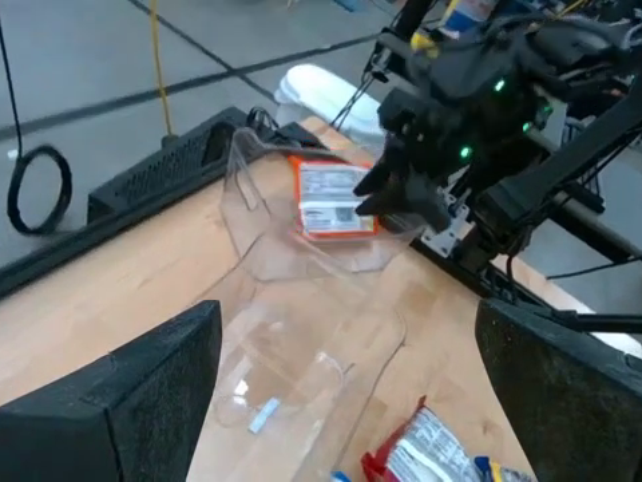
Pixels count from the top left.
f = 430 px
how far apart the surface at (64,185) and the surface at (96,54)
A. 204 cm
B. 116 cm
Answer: B
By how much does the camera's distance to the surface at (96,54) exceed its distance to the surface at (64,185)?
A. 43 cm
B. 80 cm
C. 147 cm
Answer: B
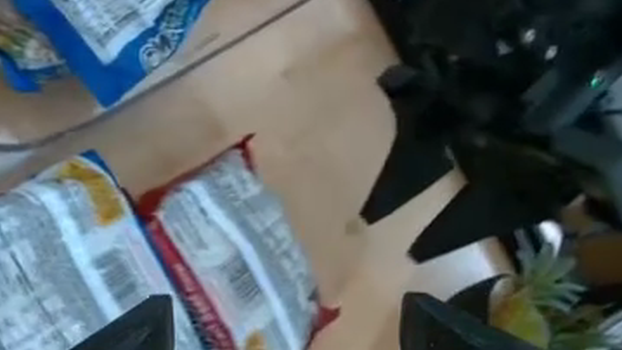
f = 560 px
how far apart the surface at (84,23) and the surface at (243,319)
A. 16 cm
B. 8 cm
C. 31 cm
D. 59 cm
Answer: A
